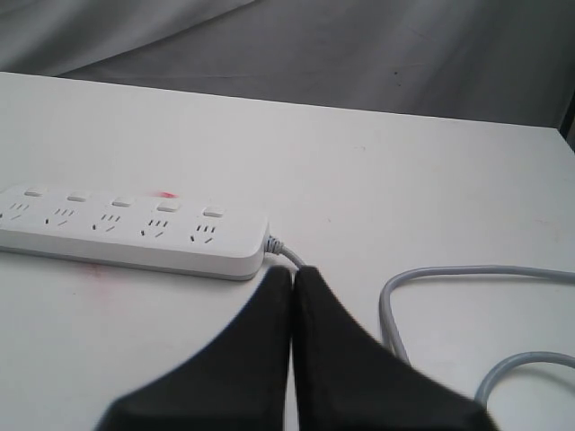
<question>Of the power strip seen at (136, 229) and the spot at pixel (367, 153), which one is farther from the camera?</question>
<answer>the spot at pixel (367, 153)</answer>
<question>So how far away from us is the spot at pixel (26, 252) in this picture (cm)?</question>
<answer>38.7 centimeters</answer>
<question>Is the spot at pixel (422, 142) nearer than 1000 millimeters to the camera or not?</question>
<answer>yes</answer>
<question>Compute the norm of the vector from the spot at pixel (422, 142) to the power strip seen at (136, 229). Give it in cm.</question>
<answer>39.7 centimeters</answer>
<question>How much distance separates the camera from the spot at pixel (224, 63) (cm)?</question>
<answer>121.8 centimeters</answer>
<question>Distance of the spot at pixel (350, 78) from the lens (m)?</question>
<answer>1.211 meters</answer>
